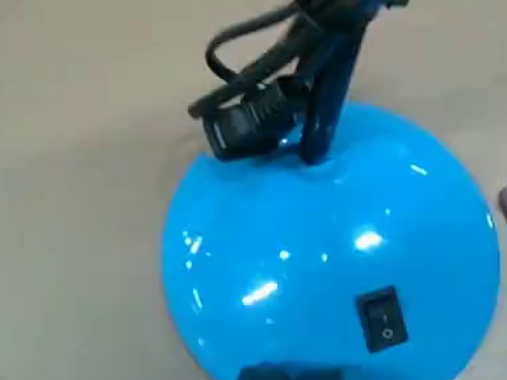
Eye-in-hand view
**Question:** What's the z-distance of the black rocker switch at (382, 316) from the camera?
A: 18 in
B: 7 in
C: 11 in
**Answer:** B

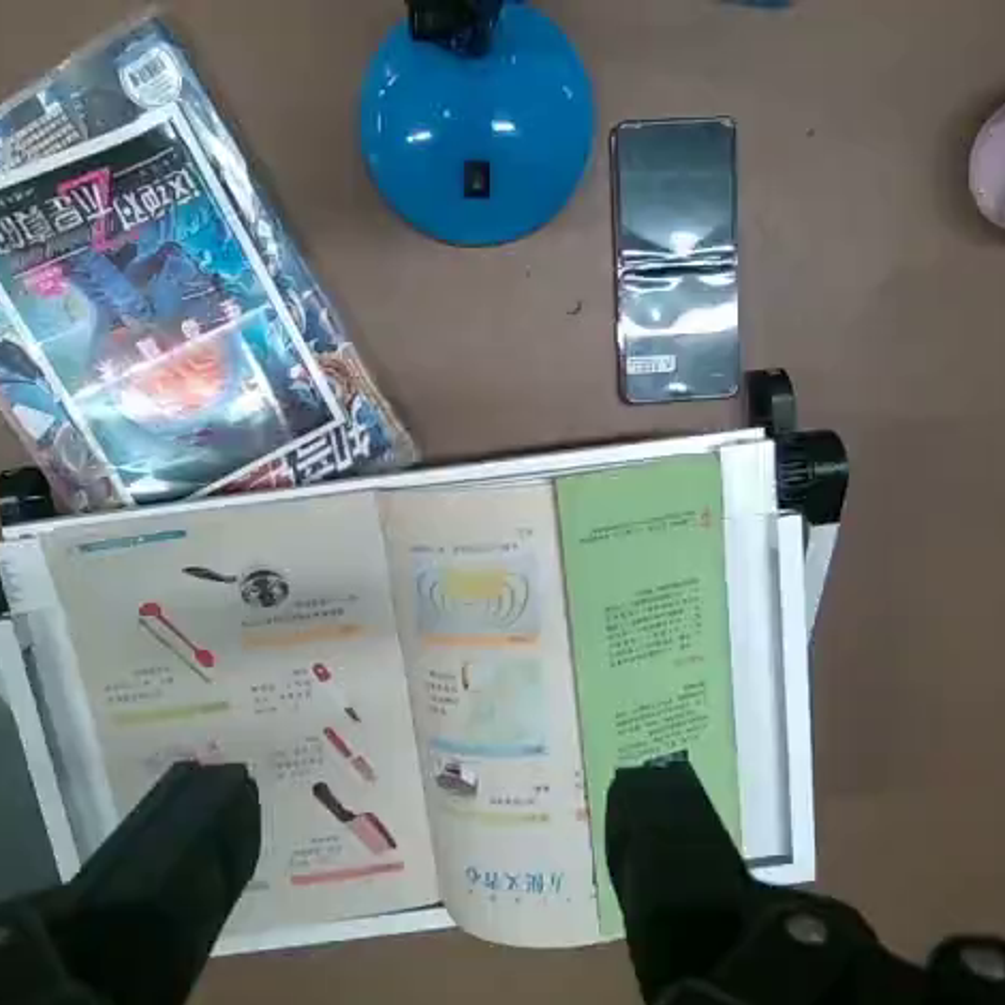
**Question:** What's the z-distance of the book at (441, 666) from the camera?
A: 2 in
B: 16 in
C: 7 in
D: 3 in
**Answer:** B

